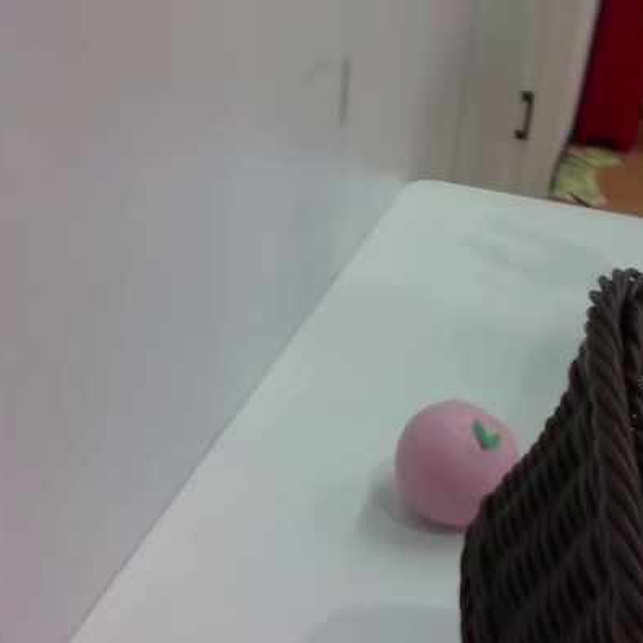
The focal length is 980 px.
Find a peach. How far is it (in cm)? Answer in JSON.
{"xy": [451, 464], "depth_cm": 53.1}
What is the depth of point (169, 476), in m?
0.542
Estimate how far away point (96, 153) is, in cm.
40.6
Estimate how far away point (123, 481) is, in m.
0.492
